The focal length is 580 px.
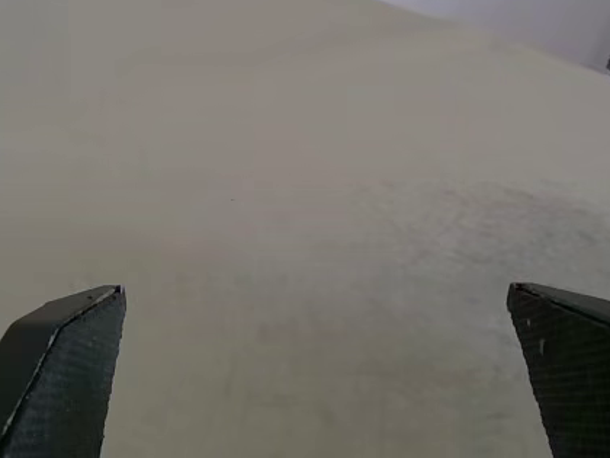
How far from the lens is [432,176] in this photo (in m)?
0.325

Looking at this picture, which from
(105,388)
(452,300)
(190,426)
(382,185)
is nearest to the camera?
(105,388)

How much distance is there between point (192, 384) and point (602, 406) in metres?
0.120

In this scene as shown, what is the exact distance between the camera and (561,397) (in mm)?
90

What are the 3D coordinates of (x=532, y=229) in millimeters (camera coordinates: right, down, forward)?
(113, 0, 296)

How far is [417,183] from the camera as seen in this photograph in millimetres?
314

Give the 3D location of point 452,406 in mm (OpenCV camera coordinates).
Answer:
(47, 57, 183)

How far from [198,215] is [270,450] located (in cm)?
11.8

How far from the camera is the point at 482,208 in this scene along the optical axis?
0.305 meters

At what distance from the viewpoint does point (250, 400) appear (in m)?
0.169

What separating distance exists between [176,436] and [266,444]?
0.083 ft

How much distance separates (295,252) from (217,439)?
0.323ft

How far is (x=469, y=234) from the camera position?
28.1cm

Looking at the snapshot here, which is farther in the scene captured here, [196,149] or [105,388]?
[196,149]

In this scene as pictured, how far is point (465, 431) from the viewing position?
0.577 feet

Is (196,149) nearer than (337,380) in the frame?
No

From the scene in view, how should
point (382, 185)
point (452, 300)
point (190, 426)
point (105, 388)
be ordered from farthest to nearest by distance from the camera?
point (382, 185)
point (452, 300)
point (190, 426)
point (105, 388)

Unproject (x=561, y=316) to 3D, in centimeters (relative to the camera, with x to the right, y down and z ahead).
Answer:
(3.9, 1.3, 9.0)

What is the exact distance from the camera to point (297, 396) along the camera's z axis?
0.175 m

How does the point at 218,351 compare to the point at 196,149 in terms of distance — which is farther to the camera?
the point at 196,149

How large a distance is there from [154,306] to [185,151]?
11.9 cm

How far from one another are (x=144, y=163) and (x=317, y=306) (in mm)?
120

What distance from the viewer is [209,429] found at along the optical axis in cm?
15.8
